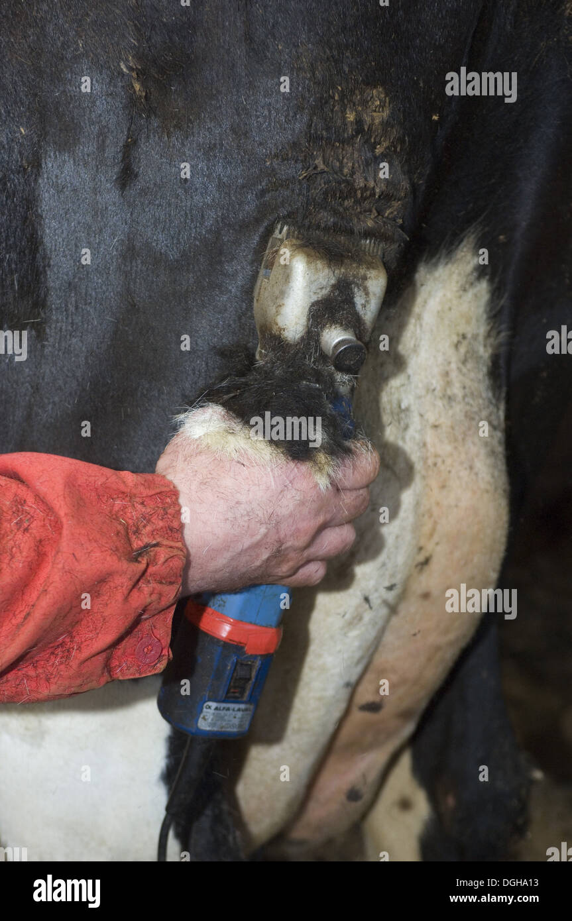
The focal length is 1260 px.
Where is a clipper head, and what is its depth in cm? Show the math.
Location: (319, 297)
Endpoints: (300, 228), (339, 374)
Span in pixels = √((339 - 300)² + (374 - 228)²) = 151 px
Physical span ≈ 11.2 cm
Distance from the camera = focal length · physical span / span in pixels = 1260 · 11.2 / 151 = 93.5 cm
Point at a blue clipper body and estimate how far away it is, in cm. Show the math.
Location: (227, 653)
Endpoints: (188, 730), (348, 399)
Span in pixels = √((348 - 188)² + (730 - 399)²) = 368 px
Physical span ≈ 28.5 cm
Distance from the camera = focal length · physical span / span in pixels = 1260 · 28.5 / 368 = 97.6 cm
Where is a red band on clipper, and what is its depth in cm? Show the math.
Location: (234, 630)
Endpoints: (185, 611), (277, 647)
Span in pixels = √((277 - 185)² + (647 - 611)²) = 99 px
Physical span ≈ 7.6 cm
Distance from the camera = focal length · physical span / span in pixels = 1260 · 7.6 / 99 = 96.7 cm
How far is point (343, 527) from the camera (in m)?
0.946
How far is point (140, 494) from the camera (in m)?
0.852
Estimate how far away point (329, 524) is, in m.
0.932
